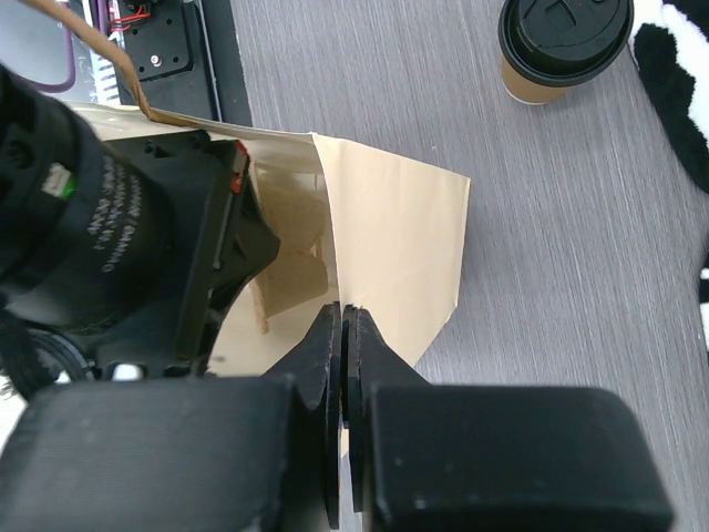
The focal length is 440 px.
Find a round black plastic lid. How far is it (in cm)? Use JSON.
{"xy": [562, 41], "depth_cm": 29.5}
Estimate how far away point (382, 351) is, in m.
0.101
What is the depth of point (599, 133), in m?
0.387
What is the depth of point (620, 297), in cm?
38.9
